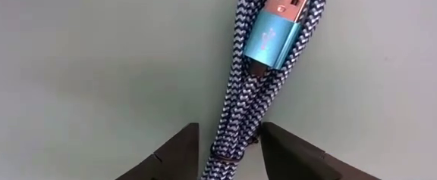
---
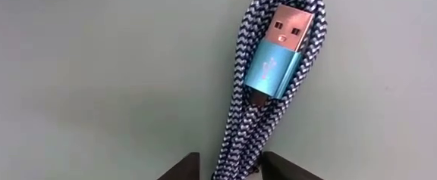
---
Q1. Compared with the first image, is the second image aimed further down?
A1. no

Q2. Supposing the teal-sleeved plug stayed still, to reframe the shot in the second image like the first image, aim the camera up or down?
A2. down

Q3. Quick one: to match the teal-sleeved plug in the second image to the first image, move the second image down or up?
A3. up

